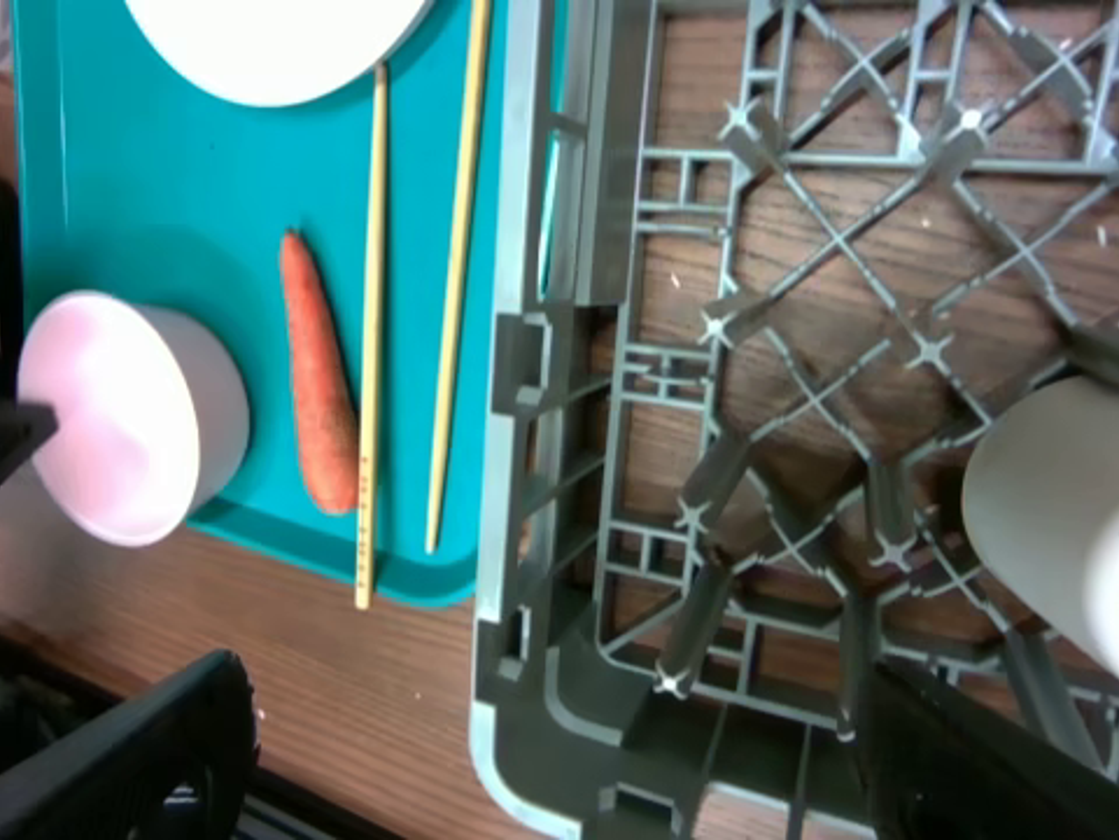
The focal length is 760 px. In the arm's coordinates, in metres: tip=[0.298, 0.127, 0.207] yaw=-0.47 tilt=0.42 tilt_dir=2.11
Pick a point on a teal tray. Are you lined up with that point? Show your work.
Teal tray: pixel (173, 176)
Spot straight below the gripper: (750, 402)
Offset right in the image: about -0.283 m
Offset up in the image: about 0.092 m
Image right, in the arm's axes = (cos(yaw), sin(yaw)) = (cos(-0.47), sin(-0.47)) = (0.892, -0.453)
Image up, in the arm's axes = (-sin(yaw), cos(yaw)) = (0.453, 0.892)
Move = offset right * image right + offset up * image up = -0.283 * (0.892, -0.453) + 0.092 * (0.453, 0.892) = (-0.211, 0.210) m
Goal = tip + move = (0.298, 0.127) + (-0.211, 0.210) = (0.087, 0.337) m
Distance to move = sqrt((-0.211)^2 + 0.210^2) = 0.298 m
Lined up (within 0.02 m)? 0.298 >= 0.02, so no
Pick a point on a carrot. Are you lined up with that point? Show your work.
Carrot: pixel (318, 381)
Spot straight below the gripper: (750, 402)
Offset right in the image: about -0.186 m
Offset up in the image: about -0.002 m
Image right, in the arm's axes = (cos(yaw), sin(yaw)) = (cos(-0.47), sin(-0.47)) = (0.892, -0.453)
Image up, in the arm's axes = (-sin(yaw), cos(yaw)) = (0.453, 0.892)
Move = offset right * image right + offset up * image up = -0.186 * (0.892, -0.453) + (-0.002) * (0.453, 0.892) = (-0.167, 0.082) m
Goal = tip + move = (0.298, 0.127) + (-0.167, 0.082) = (0.131, 0.209) m
Distance to move = sqrt((-0.167)^2 + 0.082^2) = 0.186 m
Lined up (within 0.02 m)? 0.186 >= 0.02, so no
